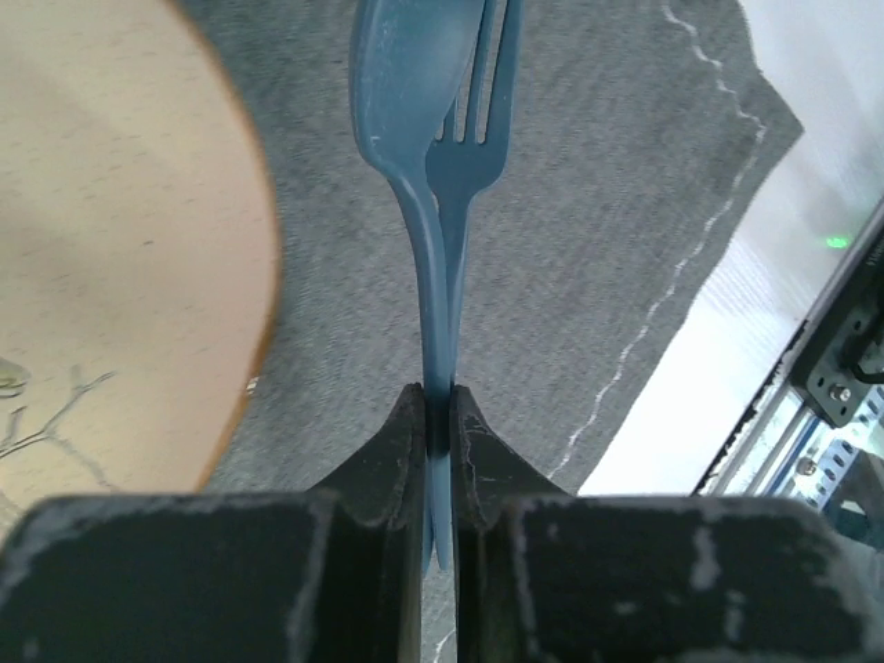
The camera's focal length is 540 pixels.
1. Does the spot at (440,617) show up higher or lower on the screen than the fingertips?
lower
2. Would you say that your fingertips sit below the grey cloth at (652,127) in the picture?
yes
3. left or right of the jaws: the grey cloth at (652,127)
right
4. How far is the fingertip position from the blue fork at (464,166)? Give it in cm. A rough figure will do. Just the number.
6
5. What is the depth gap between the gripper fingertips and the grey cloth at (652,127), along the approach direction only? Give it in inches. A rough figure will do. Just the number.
5
